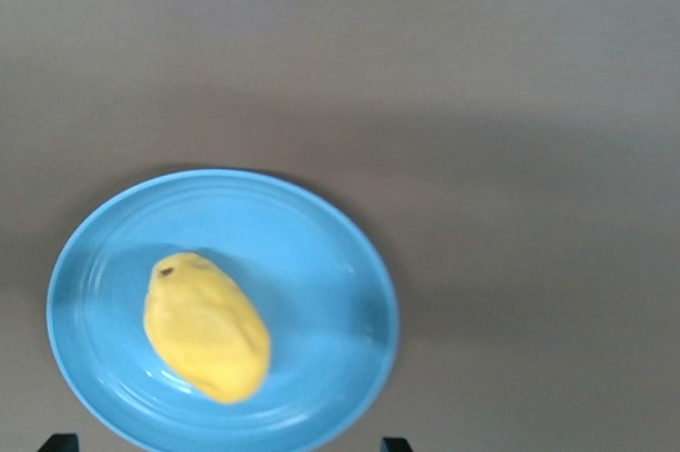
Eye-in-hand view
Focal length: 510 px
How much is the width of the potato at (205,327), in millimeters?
52 millimeters or so.

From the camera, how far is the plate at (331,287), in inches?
About 11 inches.

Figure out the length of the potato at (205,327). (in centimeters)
Approximately 8 centimeters.

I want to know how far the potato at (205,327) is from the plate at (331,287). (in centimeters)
They're about 8 centimeters apart.

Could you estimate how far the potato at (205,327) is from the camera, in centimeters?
Close to 25 centimeters.

